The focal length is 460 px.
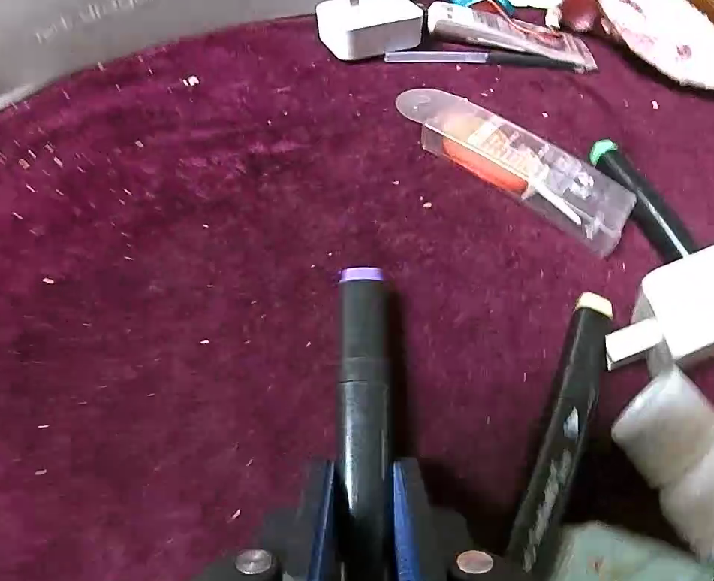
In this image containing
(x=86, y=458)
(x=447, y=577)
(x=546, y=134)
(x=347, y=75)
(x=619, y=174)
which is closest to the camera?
(x=447, y=577)

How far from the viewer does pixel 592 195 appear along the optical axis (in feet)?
0.541

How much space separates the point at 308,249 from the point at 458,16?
178 mm

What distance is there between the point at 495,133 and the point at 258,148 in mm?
102

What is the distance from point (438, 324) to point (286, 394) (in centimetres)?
5.4

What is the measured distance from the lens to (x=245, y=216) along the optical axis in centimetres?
17.8

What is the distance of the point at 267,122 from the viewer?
208mm

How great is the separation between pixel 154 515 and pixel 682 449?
0.518 feet

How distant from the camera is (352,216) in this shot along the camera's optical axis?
6.90 inches

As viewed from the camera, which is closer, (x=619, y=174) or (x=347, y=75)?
(x=619, y=174)

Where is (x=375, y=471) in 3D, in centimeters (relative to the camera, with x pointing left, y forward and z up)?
(-0.5, 11.1, -4.6)

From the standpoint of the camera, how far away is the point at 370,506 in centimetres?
10.7

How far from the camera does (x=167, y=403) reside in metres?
0.140

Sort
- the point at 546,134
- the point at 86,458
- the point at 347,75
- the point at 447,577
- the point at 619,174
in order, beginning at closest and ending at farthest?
the point at 447,577 → the point at 86,458 → the point at 619,174 → the point at 546,134 → the point at 347,75

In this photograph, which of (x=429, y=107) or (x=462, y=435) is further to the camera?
(x=429, y=107)

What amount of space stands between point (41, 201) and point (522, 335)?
0.232 metres

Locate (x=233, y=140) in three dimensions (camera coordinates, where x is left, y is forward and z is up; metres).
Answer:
(0.057, 0.203, 0.071)

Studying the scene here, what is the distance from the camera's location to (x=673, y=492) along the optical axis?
10.0 centimetres

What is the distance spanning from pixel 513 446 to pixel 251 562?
88 mm

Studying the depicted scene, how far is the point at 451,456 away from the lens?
0.128 m

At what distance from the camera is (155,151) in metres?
0.205

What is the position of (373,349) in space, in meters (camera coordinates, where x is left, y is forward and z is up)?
(-0.005, 0.129, -0.016)
